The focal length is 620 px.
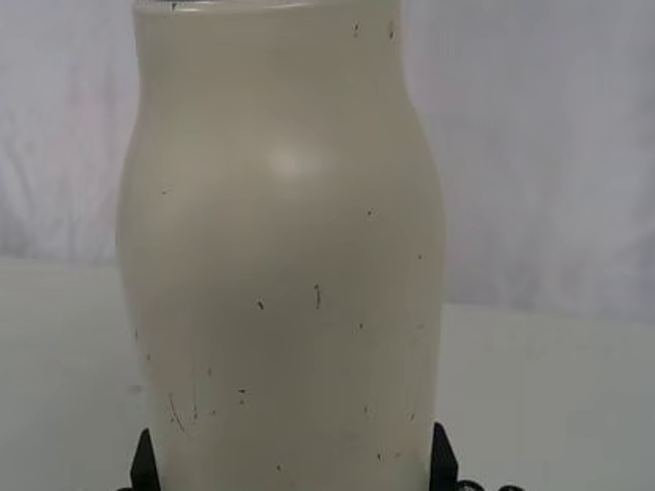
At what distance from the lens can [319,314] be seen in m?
0.112

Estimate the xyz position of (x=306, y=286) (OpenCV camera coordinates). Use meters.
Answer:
(-0.004, 0.007, 0.110)

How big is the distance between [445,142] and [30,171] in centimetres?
41.9

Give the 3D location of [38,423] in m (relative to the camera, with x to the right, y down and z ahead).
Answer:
(-0.177, 0.110, 0.366)

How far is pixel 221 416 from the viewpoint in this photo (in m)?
0.123

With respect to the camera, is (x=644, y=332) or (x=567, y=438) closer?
(x=567, y=438)

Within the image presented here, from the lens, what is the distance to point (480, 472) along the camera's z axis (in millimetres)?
327

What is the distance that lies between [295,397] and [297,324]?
0.016 m

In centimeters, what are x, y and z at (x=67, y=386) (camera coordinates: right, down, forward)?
(-17.5, 9.5, 40.4)

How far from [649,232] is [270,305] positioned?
0.468m

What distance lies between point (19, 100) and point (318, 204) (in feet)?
1.952

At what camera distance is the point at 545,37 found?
0.465m

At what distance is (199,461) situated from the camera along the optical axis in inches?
5.15

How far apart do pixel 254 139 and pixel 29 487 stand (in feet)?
0.976

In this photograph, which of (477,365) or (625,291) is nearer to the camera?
(477,365)

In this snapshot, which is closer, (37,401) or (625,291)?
(37,401)

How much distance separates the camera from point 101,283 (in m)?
0.553

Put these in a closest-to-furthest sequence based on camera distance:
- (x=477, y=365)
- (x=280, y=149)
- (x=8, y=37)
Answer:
(x=280, y=149), (x=477, y=365), (x=8, y=37)

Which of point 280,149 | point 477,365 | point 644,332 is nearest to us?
point 280,149

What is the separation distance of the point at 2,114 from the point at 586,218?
55.6 centimetres

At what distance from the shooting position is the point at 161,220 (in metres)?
0.110

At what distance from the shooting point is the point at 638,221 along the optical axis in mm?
500

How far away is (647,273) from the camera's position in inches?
20.22
